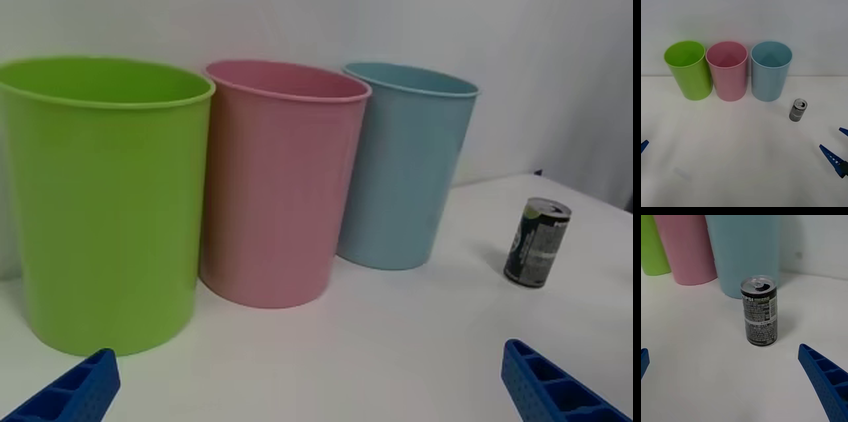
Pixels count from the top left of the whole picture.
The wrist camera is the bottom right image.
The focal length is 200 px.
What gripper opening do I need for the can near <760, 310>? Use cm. Roughly 4.9 cm.
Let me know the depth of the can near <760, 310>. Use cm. 28.7 cm from the camera.
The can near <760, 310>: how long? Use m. That's around 0.113 m.
